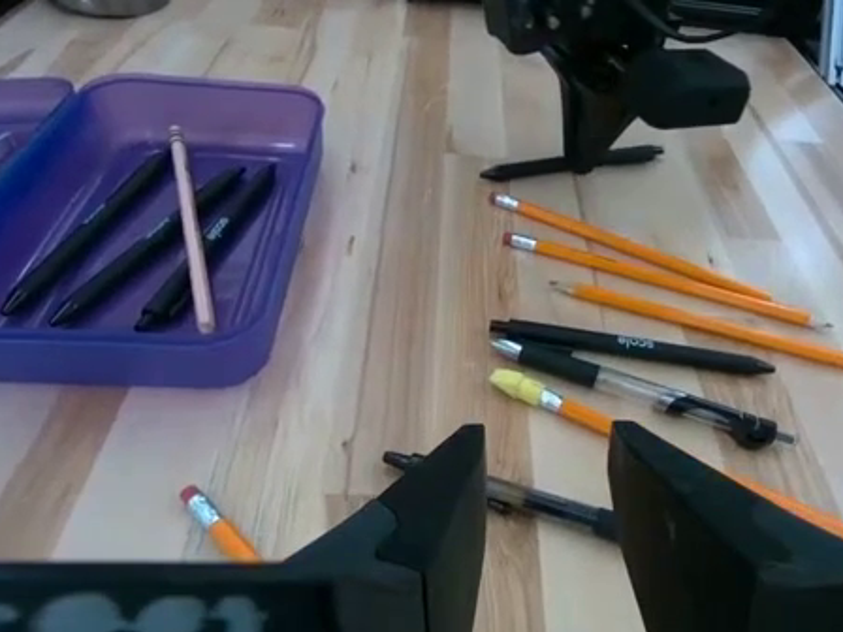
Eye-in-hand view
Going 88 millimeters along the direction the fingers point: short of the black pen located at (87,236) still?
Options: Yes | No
Yes

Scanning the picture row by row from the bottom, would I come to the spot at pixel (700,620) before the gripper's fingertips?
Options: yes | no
yes

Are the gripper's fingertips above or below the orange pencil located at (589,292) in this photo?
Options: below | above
below

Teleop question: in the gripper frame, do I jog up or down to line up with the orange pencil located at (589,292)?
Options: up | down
down

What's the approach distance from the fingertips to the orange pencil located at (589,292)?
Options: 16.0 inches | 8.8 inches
8.8 inches

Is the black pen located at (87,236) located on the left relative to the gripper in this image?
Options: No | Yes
Yes

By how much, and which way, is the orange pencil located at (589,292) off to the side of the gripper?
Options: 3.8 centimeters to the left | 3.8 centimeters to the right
3.8 centimeters to the right

